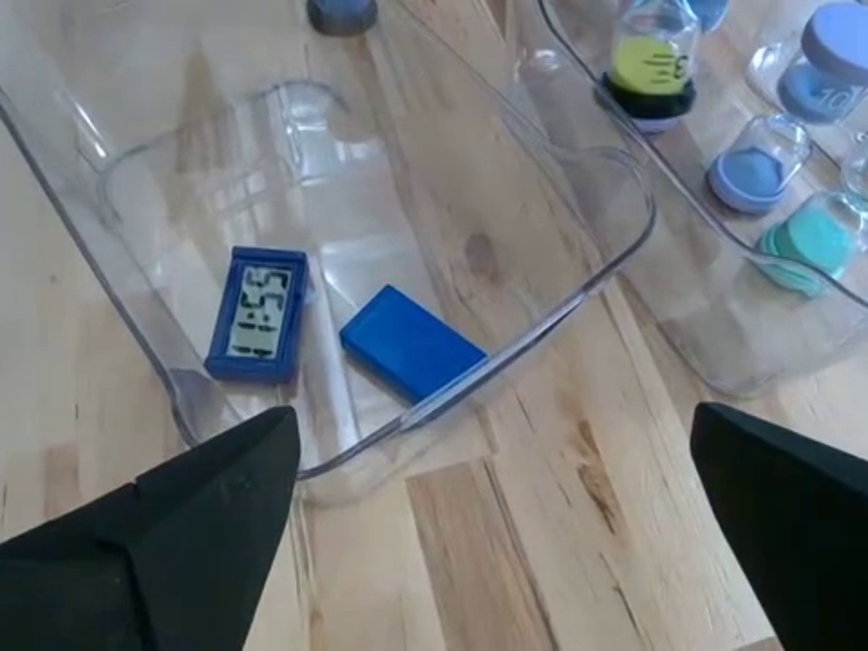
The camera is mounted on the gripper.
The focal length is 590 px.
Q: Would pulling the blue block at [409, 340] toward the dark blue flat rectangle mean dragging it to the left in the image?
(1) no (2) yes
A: 2
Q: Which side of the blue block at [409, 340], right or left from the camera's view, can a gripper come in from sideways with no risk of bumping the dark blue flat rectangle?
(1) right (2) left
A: 1
